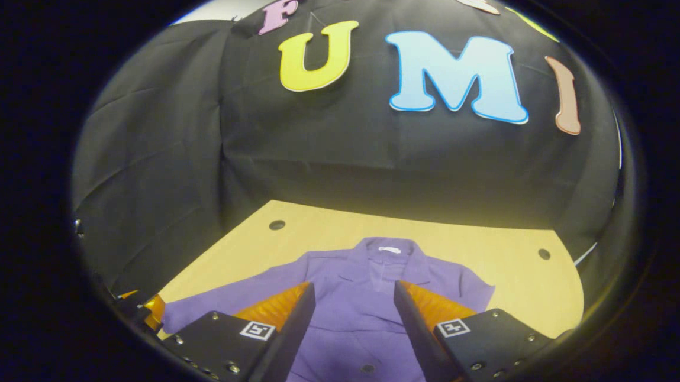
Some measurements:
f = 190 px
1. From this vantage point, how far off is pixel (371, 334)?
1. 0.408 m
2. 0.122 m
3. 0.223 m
3
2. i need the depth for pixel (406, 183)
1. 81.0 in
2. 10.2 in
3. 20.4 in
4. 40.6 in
3
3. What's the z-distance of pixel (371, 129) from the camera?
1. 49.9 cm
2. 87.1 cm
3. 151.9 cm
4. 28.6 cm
1
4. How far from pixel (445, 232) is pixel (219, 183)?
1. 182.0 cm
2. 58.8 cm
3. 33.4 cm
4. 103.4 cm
4
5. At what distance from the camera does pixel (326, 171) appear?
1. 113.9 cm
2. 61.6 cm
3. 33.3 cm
2
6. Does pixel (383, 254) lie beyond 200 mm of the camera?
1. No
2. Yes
2
